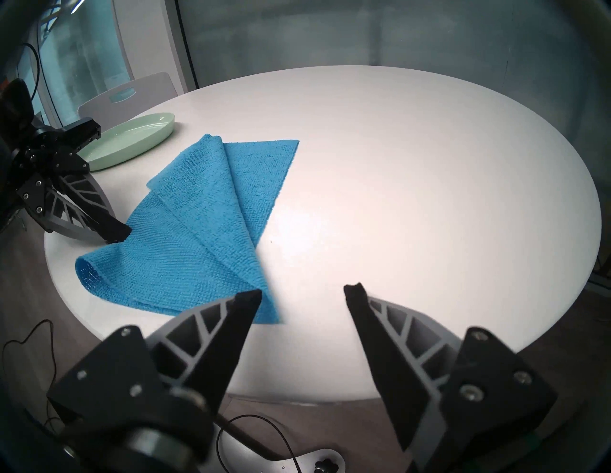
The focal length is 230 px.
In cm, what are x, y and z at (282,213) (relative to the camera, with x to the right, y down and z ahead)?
(-1.6, -1.4, 18.7)

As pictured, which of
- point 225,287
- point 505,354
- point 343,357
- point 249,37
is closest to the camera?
point 505,354

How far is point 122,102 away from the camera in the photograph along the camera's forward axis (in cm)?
82.3

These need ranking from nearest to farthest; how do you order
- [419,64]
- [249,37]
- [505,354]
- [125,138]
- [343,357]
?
[505,354] → [343,357] → [125,138] → [419,64] → [249,37]

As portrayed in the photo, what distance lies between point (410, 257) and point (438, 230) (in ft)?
0.118

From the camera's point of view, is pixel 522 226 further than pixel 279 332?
Yes

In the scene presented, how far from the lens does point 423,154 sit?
24.1 cm

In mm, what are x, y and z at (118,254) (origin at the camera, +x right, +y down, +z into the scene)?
(-142, 18, 164)

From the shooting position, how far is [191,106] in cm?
48.2

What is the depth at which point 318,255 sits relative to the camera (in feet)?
0.503

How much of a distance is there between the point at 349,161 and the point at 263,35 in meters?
0.980

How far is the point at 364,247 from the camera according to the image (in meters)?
0.155

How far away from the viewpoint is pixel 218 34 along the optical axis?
36.31 inches

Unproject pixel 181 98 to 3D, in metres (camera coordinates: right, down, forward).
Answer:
(-0.320, -0.352, 0.568)

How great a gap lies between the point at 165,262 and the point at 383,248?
14.9 centimetres

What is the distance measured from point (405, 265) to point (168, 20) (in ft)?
4.719

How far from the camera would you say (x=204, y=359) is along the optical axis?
0.065 m

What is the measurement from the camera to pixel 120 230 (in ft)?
0.585

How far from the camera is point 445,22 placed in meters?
0.555

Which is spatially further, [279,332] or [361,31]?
[361,31]

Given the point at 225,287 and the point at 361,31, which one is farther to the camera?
the point at 361,31

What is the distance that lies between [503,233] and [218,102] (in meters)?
0.543

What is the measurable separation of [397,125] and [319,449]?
777mm
